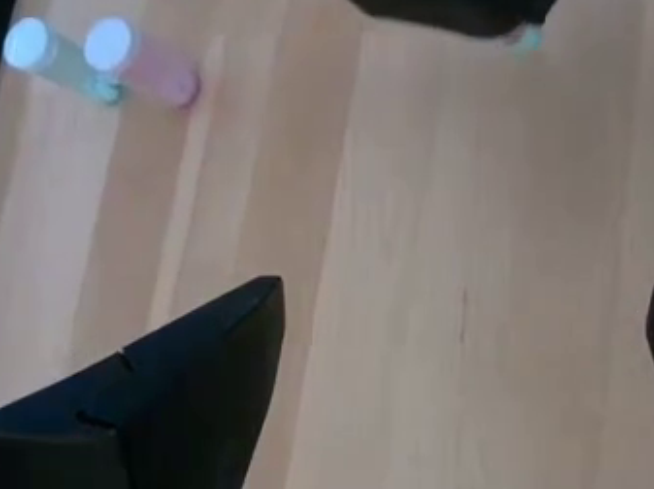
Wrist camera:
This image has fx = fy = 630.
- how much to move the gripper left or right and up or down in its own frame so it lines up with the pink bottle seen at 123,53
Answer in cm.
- It's 14.7 centimeters left and 2.2 centimeters up in the gripper's frame.
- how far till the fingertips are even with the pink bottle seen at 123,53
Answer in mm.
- About 205 millimeters, forward only.
